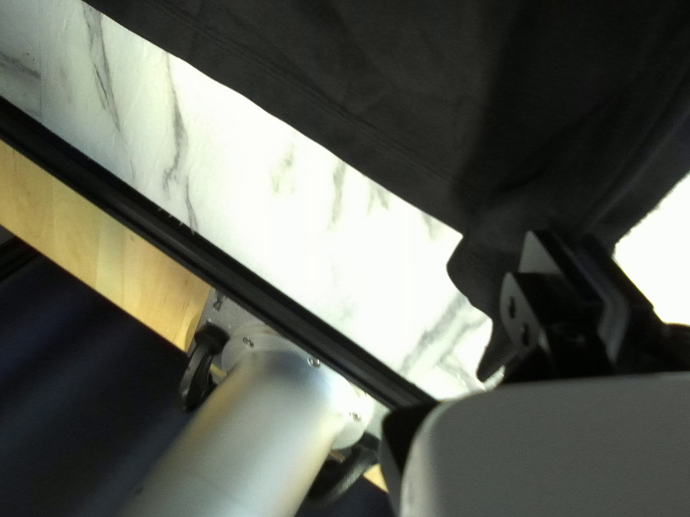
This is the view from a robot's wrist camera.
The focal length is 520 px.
* **Euclidean the t-shirt at (419, 105)–the spot at (366, 454):** 11.2 in
* **Euclidean the spot at (43, 177)–the spot at (575, 377):** 16.7 in
* **Euclidean the spot at (417, 146)–the spot at (217, 195):** 5.5 in
